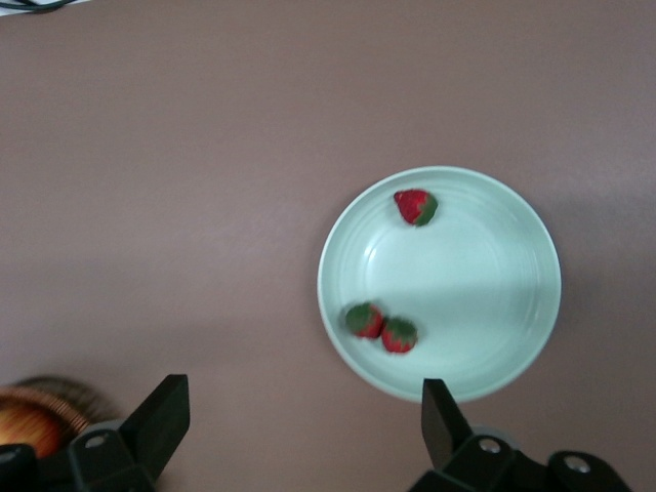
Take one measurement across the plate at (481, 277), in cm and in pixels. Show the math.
True size ≈ 20.0 cm
Edges: (317, 284), (561, 284)
Size in pixels = 561 - 317 = 244 px
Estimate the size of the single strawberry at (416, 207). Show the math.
True size ≈ 3.2 cm
Edges: (398, 207), (437, 207)
Size in pixels = 437 - 398 = 39 px
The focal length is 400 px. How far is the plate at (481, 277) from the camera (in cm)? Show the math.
Distance = focal length × true size / size in pixels = 400 × 20.0 / 244 = 32.8 cm
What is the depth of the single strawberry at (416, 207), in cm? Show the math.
Distance = focal length × true size / size in pixels = 400 × 3.2 / 39 = 32.8 cm
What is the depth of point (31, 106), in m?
0.400
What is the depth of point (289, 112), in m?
0.367
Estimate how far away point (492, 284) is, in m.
0.345
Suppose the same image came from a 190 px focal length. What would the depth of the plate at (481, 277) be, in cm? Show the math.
Distance = focal length × true size / size in pixels = 190 × 20.0 / 244 = 15.6 cm
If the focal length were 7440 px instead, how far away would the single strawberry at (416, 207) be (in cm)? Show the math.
Distance = focal length × true size / size in pixels = 7440 × 3.2 / 39 = 610.5 cm
